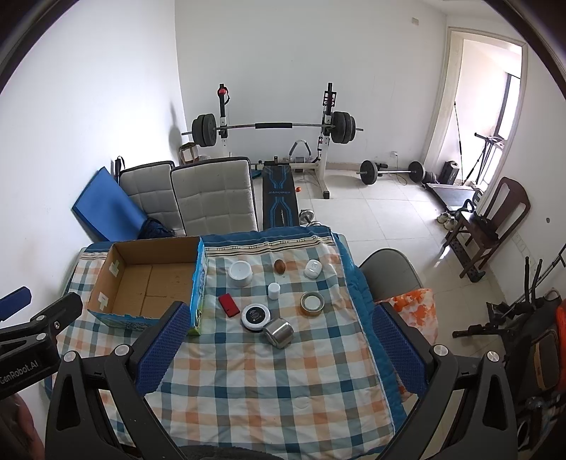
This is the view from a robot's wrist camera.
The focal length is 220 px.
1. Which lies at the greater depth: the shiny silver cup near column 279, row 333 or the white jar near column 241, row 273? Tell me briefly.
The more distant is the white jar.
2. Between the barbell rack near column 276, row 126 and the blue mat near column 106, row 209, what's closest to the camera? Tell me briefly.
I'd say the blue mat.
3. Give me the depth of the bench near column 279, row 198. Measure in centimetres. Tell me briefly.
Roughly 183.9 cm.
4. Estimate how far from the lens the black-topped white tin near column 255, row 316 is. Measure in centimetres. Tell me briefly.
It's about 53.4 cm away.
5. camera to pixel column 286, row 405 distance pls
Measure in centimetres. Tell me briefly.
39.1 cm or so.
